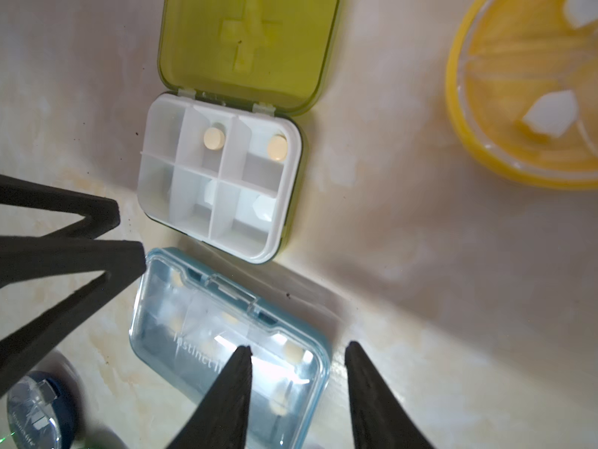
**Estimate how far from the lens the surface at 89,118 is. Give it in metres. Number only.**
0.181

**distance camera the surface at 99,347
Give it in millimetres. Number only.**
196

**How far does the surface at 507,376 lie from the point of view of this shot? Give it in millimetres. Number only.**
105

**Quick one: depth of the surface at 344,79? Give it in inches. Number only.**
4.6

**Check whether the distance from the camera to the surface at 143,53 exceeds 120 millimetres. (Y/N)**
Y

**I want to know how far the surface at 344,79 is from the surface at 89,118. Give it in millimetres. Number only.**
185

